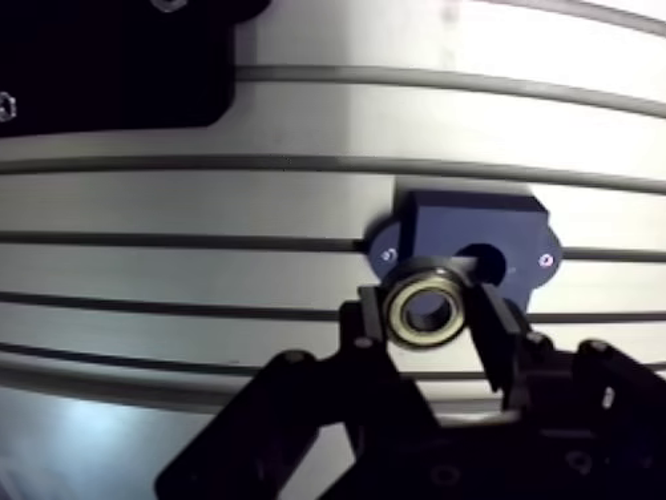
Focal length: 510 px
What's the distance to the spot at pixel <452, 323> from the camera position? 176 mm.
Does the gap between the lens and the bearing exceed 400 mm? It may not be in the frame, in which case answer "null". No.
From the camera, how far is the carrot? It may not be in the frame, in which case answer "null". null
